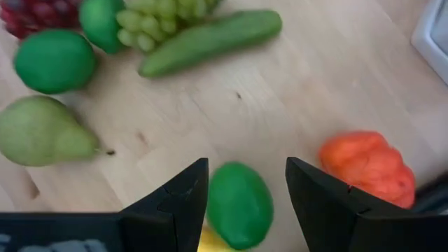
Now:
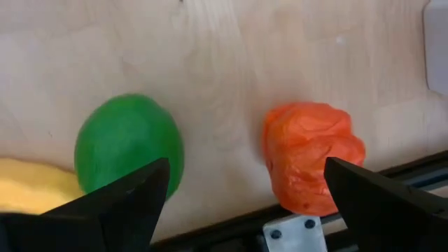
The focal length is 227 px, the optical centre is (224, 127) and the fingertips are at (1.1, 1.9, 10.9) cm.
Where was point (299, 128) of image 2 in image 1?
[343, 151]
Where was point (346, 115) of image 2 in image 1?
[375, 133]
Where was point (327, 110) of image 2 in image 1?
[360, 134]
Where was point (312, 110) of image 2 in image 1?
[349, 136]
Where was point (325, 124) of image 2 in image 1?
[360, 144]
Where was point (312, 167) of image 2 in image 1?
[362, 175]
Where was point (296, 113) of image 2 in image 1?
[339, 142]
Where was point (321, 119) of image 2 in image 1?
[357, 141]
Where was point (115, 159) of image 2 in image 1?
[230, 202]
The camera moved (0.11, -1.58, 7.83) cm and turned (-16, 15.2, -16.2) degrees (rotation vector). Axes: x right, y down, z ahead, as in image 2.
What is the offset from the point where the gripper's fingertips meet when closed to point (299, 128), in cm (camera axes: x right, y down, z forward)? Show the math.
Same point in image 1: (343, 151)
Lens distortion: small
Corrected for the turn = (343, 151) rotated by (16, -15.2, 16.2) degrees = (273, 110)
Parallax in x = 273 - 299 = -26 px
Pixels from centre = 273 - 224 = 49 px
Depth = (focal length * move right - pixels from centre * move ahead) / parallax = (227 * 0.11 - 49 * 7.83) / (-26) = (24.97 - 383.67) / (-26) = -358.7 / (-26) = 13.8 cm
Right of the camera = (x - centre x) * depth / focal length = (299 - 224) * 13.8 / 227 = 4.6 cm
Down from the camera = (y - centre y) * depth / focal length = (128 - 127) * 13.8 / 227 = 0.1 cm
From the fingertips = (right, down, depth) - fingertips = (4.6, 0.1, 13.8) - (1.1, 1.9, 10.9) = (3.5, -1.8, 2.9) cm
Between the fingers? no
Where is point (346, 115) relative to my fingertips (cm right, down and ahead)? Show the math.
Same point in image 1: (375, 133)
Lens distortion: small
Corrected for the turn = (375, 133) rotated by (16, -15.2, 16.2) degrees = (303, 102)
Parallax in x = 303 - 346 = -43 px
Pixels from centre = 303 - 224 = 79 px
Depth = (focal length * move right - pixels from centre * move ahead) / parallax = (227 * 0.11 - 79 * 7.83) / (-43) = (24.97 - 618.57) / (-43) = -593.6 / (-43) = 13.8 cm
Right of the camera = (x - centre x) * depth / focal length = (346 - 224) * 13.8 / 227 = 7.4 cm
Down from the camera = (y - centre y) * depth / focal length = (115 - 127) * 13.8 / 227 = -0.7 cm
From the fingertips = (right, down, depth) - fingertips = (7.4, -0.7, 13.8) - (1.1, 1.9, 10.9) = (6.3, -2.6, 2.9) cm
Between the fingers? no
